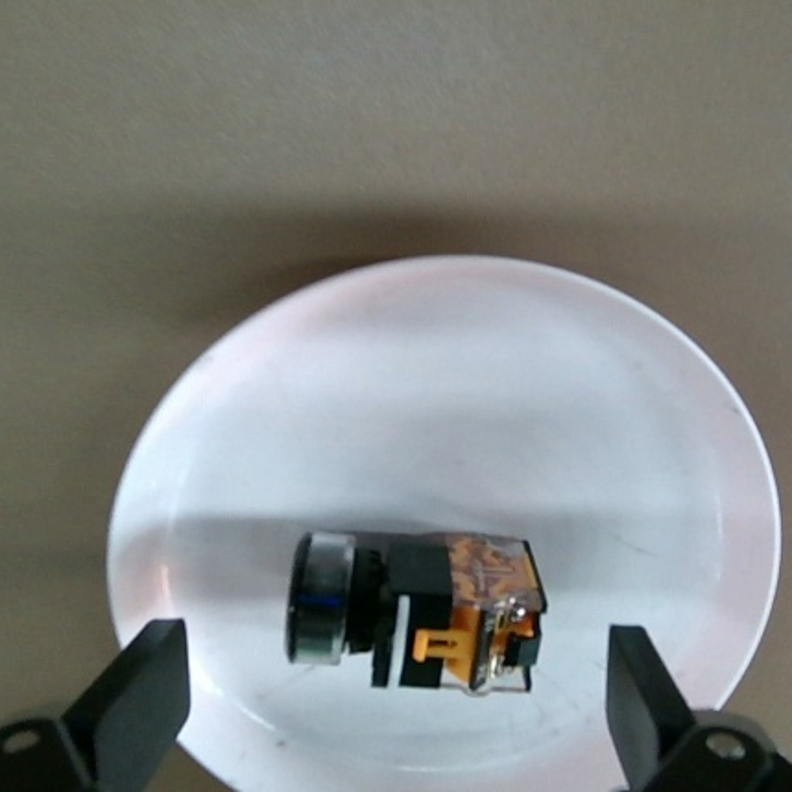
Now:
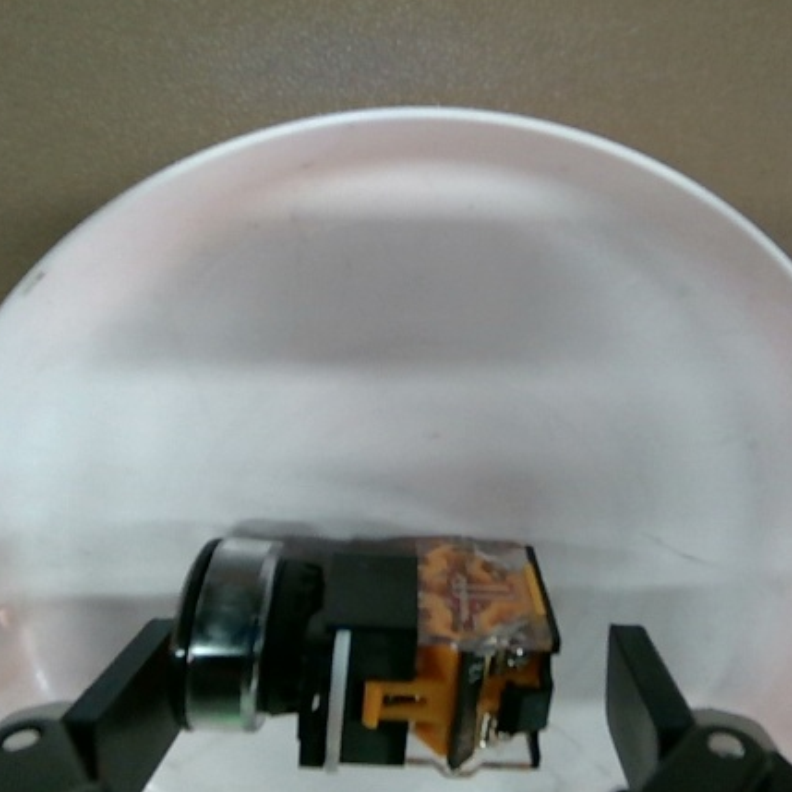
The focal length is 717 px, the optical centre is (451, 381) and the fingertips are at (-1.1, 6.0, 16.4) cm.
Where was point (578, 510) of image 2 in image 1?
[561, 514]
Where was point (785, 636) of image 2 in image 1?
[707, 605]
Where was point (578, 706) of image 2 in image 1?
[558, 656]
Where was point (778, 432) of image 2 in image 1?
[702, 465]
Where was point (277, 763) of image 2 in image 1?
[355, 683]
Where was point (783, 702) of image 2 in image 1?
[706, 650]
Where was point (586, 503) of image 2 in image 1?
[566, 509]
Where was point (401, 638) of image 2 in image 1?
[441, 601]
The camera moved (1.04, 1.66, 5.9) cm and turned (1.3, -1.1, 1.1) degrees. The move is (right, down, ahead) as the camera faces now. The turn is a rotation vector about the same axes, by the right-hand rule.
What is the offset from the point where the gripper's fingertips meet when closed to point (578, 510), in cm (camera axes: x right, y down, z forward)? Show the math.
Match in image 1: (561, 514)
Lens distortion: small, but the point shifts too little to triangulate reliably
Estimated depth ≈ 15.2 cm
Right of the camera = (x - centre x) · depth / focal length = (578 - 451) · 15.2 / 717 = 2.7 cm
Down from the camera = (y - centre y) · depth / focal length = (510 - 381) · 15.2 / 717 = 2.7 cm
Offset = (right, down, depth) - fingertips = (2.7, 2.7, 15.2) - (-1.1, 6.0, 16.4) = (3.8, -3.3, -1.2) cm
Between the fingers? no
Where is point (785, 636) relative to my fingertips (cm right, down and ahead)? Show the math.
Match in image 1: (707, 605)
Lens distortion: small
Without the rotation = (707, 605) rotated by (-1.3, 1.1, -1.1) degrees = (729, 619)
Parallax in x = 729 - 785 = -56 px
Pixels from centre = 729 - 451 = 278 px
Depth = (focal length · move right - pixels from centre · move ahead) / parallax = (717 · 1.04 - 278 · 5.9) / (-56) = (745.68 - 1640.2) / (-56) = -894.52 / (-56) = 16.0 cm
Right of the camera = (x - centre x) · depth / focal length = (785 - 451) · 16.0 / 717 = 7.5 cm
Down from the camera = (y - centre y) · depth / focal length = (636 - 381) · 16.0 / 717 = 5.7 cm
Offset = (right, down, depth) - fingertips = (7.5, 5.7, 16.0) - (-1.1, 6.0, 16.4) = (8.6, -0.3, -0.4) cm
Between the fingers? no
